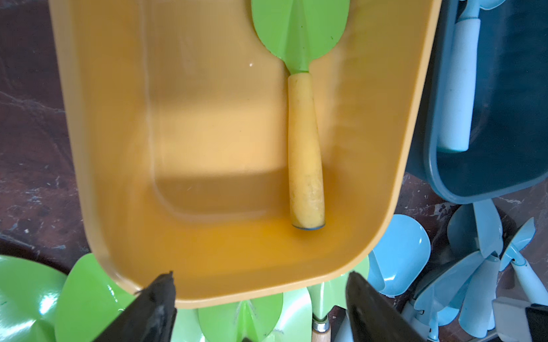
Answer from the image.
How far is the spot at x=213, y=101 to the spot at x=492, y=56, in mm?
approx. 277mm
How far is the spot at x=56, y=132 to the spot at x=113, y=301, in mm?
approx. 117mm
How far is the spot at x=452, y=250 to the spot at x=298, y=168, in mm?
approx. 265mm
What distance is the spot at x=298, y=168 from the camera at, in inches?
approx. 6.1in
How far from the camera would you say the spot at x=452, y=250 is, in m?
approx. 0.297m
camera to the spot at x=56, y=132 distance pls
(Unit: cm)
approx. 12.4cm
